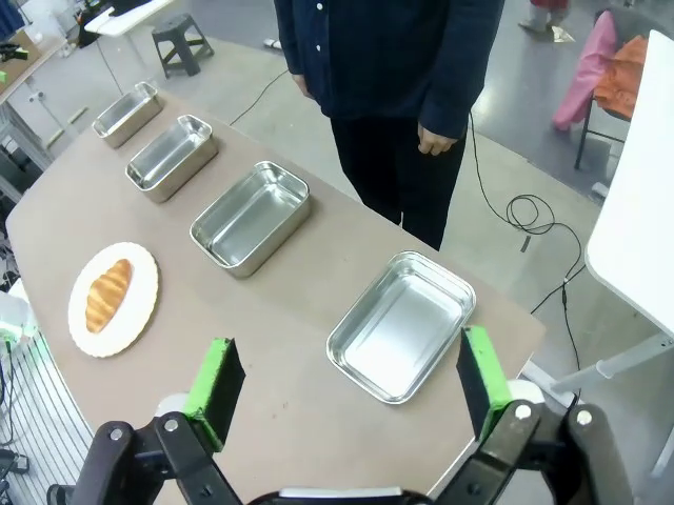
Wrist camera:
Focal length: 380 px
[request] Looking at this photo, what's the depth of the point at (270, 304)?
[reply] 55.4 cm
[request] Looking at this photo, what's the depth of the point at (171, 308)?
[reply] 57.5 cm
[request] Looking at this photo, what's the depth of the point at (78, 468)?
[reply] 59.2 cm
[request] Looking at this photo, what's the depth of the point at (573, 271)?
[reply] 134.1 cm
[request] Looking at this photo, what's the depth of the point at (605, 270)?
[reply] 49.7 cm
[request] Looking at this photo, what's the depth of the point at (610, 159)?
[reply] 155.3 cm
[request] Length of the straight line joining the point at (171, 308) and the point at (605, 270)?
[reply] 69.7 cm
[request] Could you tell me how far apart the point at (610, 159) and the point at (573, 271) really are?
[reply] 74.8 cm
